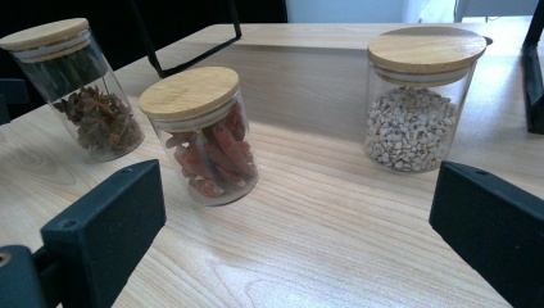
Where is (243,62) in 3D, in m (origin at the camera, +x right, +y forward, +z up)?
(-0.051, 0.504, 0.166)

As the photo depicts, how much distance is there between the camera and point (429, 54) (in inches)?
6.45

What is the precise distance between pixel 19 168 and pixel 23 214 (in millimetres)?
104

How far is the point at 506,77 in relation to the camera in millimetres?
296

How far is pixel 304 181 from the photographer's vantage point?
217 millimetres

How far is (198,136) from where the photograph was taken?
0.173 meters

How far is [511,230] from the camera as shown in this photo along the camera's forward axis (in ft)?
0.213

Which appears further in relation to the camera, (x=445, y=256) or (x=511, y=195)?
(x=445, y=256)

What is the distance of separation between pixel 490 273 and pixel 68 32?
30.2 cm

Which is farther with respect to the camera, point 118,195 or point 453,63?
point 453,63

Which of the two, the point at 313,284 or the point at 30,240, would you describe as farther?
the point at 30,240

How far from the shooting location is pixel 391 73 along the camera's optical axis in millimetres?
172

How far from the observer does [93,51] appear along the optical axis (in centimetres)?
25.1

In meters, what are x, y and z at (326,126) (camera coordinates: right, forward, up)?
(0.054, 0.277, 0.028)

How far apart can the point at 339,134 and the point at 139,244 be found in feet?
0.707

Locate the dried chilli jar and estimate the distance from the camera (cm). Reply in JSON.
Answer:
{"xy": [202, 135], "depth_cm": 17.3}

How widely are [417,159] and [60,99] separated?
0.300 m

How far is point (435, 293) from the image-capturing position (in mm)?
135
